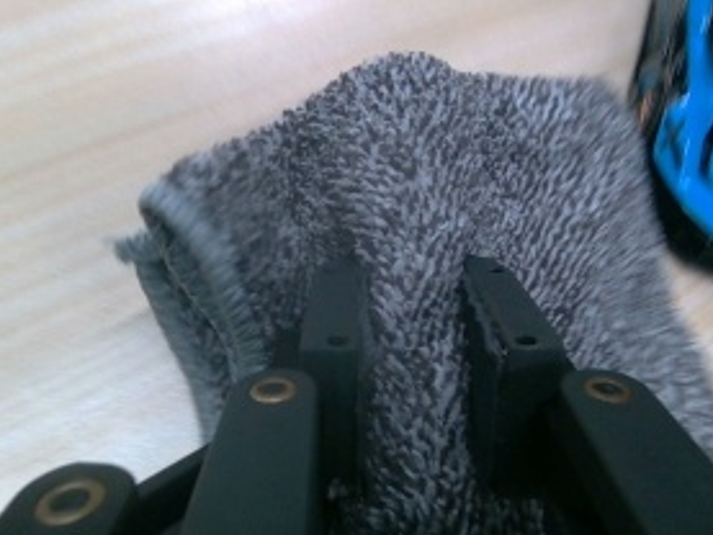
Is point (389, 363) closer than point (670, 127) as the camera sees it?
Yes

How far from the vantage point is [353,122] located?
8.7 cm

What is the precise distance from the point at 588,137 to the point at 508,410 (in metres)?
0.052

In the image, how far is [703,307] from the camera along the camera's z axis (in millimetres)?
148

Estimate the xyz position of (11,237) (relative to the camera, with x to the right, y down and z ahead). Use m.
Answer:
(-0.083, -0.007, 0.133)

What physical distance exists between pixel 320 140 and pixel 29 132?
3.89 inches

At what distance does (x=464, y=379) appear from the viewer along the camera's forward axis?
78mm

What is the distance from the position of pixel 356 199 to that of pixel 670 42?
12.4 centimetres

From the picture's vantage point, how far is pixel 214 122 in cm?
15.1

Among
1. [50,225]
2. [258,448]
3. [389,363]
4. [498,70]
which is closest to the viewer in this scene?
[258,448]

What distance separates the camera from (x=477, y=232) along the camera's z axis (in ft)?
0.289

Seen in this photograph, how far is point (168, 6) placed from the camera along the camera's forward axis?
0.538 feet

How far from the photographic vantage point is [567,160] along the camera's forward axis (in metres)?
0.094

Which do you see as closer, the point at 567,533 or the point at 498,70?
the point at 567,533

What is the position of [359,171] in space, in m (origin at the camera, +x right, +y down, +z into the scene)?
(0.000, -0.015, 0.084)

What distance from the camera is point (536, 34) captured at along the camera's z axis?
0.177 m

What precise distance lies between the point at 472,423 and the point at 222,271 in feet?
0.135
